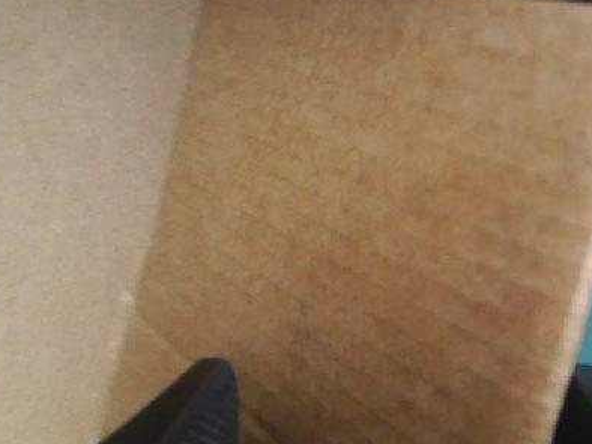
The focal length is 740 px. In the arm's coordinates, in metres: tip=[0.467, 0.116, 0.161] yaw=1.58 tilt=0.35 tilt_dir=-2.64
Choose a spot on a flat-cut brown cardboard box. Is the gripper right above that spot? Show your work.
Flat-cut brown cardboard box: at (394, 170)
Spot straight below the gripper: (395, 414)
Gap right in the image ≈ -0.001 m
Gap up in the image ≈ 0.040 m
Image right, in the arm's axes = (cos(yaw), sin(yaw)) = (cos(1.58), sin(1.58)) = (-0.009, 1.000)
Image up, in the arm's axes = (-sin(yaw), cos(yaw)) = (-1.000, -0.009)
Move = gap right × image right + gap up × image up = -0.001 × (-0.009, 1.000) + 0.040 × (-1.000, -0.009) = (-0.040, -0.001) m
New position = tip + move = (0.467, 0.116) + (-0.040, -0.001) = (0.427, 0.115) m
Distance to move = √((-0.040)² + (-0.001)²) = 0.040 m
Lined up (within 0.02 m)? 0.040 ≥ 0.02, so no
